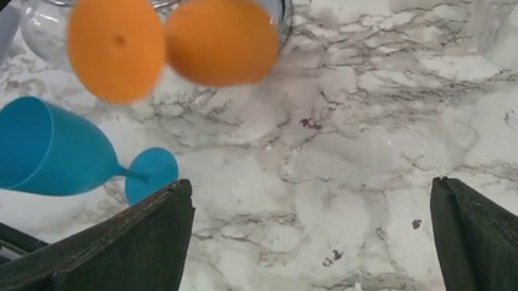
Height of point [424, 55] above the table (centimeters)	0.0
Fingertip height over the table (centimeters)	29.2
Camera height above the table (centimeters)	42.8
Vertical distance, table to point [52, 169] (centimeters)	15.4
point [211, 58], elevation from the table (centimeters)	15.4
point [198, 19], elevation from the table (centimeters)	16.9
